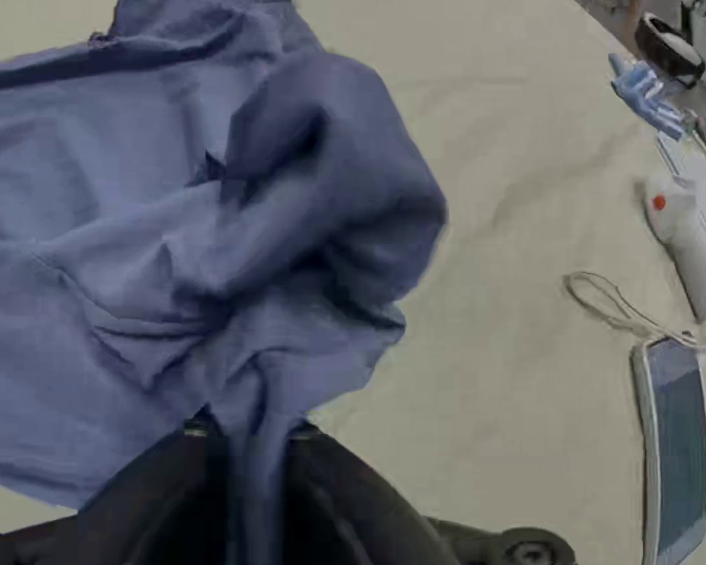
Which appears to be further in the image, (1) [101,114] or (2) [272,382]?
(1) [101,114]

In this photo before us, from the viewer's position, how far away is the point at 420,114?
0.836ft

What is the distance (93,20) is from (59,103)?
0.417ft

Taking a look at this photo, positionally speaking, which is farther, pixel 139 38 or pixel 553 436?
pixel 139 38

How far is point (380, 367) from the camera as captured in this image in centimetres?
17.5

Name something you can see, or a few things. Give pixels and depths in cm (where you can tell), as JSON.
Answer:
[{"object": "tablet", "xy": [673, 437]}, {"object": "cloth", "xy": [58, 229], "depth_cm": 18.5}]

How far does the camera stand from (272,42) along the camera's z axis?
270mm

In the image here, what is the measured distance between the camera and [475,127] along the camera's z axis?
261 mm

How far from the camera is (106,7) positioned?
275mm

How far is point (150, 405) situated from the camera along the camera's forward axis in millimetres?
163

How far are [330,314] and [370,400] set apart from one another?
0.054m

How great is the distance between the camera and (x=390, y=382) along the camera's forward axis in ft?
0.551

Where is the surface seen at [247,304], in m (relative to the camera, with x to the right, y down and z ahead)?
(-0.052, 0.011, 0.182)

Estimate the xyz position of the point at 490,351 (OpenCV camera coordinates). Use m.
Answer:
(0.070, 0.035, 0.185)

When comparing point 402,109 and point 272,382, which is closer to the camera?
point 272,382

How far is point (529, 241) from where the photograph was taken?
22.2cm

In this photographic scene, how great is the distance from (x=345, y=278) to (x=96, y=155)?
197 mm

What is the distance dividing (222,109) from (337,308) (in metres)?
0.165
